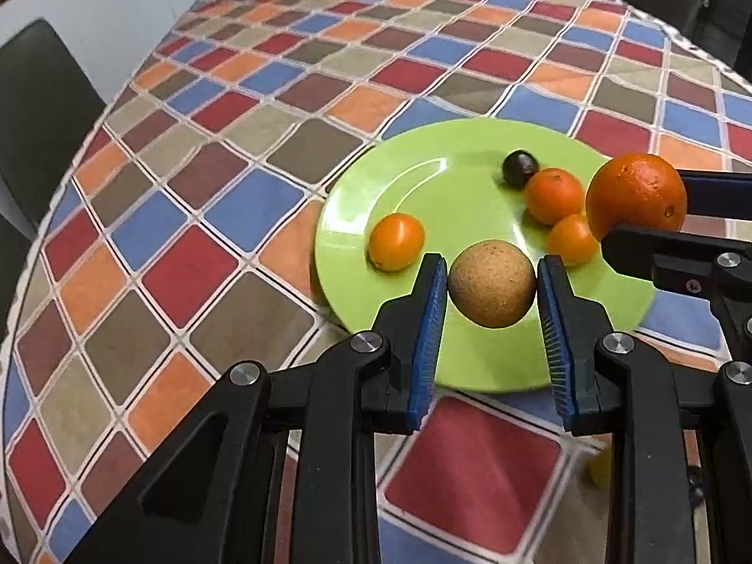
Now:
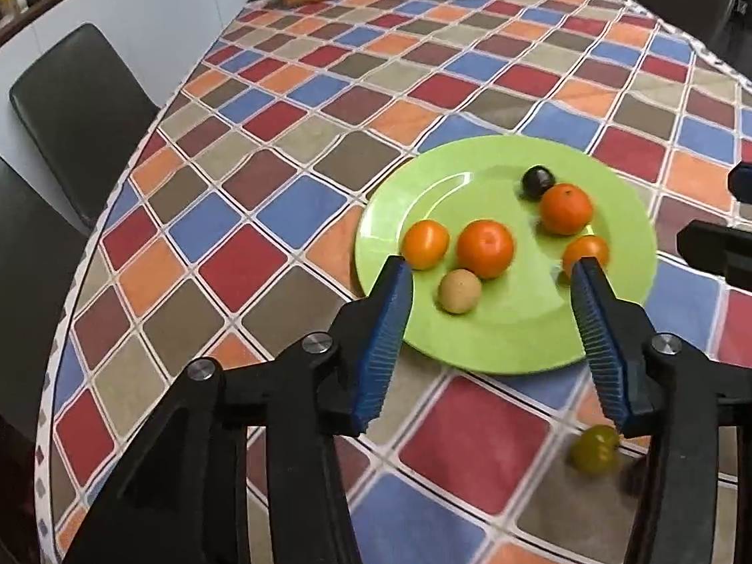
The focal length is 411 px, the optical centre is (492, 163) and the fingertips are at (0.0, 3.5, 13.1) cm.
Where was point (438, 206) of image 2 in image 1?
[409, 197]
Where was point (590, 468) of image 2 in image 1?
[603, 486]
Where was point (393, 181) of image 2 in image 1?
[356, 171]
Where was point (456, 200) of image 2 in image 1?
[429, 190]
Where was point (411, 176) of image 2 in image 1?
[376, 165]
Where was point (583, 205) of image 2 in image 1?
[574, 190]
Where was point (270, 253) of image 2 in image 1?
[219, 258]
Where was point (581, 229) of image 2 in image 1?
[570, 216]
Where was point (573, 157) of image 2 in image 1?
[555, 140]
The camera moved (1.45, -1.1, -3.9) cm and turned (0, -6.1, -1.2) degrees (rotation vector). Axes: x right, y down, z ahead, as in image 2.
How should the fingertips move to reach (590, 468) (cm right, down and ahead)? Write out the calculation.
Same point in image 1: (603, 486)
Lens distortion: too large to triangulate
Estimated depth ≈ 16.6 cm
Right of the camera ≈ 5.1 cm
Down from the camera ≈ 15.9 cm
From the fingertips = (right, down, depth) − fingertips = (5.1, 15.9, 16.6) − (0.0, 3.5, 13.1) = (5.1, 12.4, 3.5) cm
Between the fingers? no
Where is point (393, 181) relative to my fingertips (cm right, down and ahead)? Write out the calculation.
Same point in image 1: (356, 171)
Lens distortion: small
With the camera's turn undone = (356, 171) rotated by (0, 6.1, 1.2) degrees = (403, 168)
Shift in y = 168 − 181 = -13 px
Pixels from centre = 168 − 163 = 5 px
Depth = (focal length × move down − pixels from centre × move ahead) / shift = (411 × (-1.1) − 5 × (-3.9)) / (-13) = (-452.1 − (-19.5)) / (-13) = -432.6 / (-13) = 33.3 cm
Right of the camera = (x − centre x) × depth / focal length = (393 − 492) × 33.3 / 411 = -8.0 cm
Down from the camera = (y − centre y) × depth / focal length = (181 − 163) × 33.3 / 411 = 1.5 cm
From the fingertips = (right, down, depth) − fingertips = (-8.0, 1.5, 33.3) − (0.0, 3.5, 13.1) = (-8.0, -2.0, 20.2) cm
Between the fingers? no
